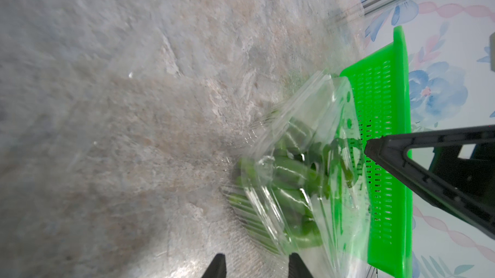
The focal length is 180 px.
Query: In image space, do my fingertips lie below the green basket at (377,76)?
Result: yes
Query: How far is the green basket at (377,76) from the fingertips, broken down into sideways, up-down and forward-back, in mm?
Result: 179 right; 64 up; 231 forward
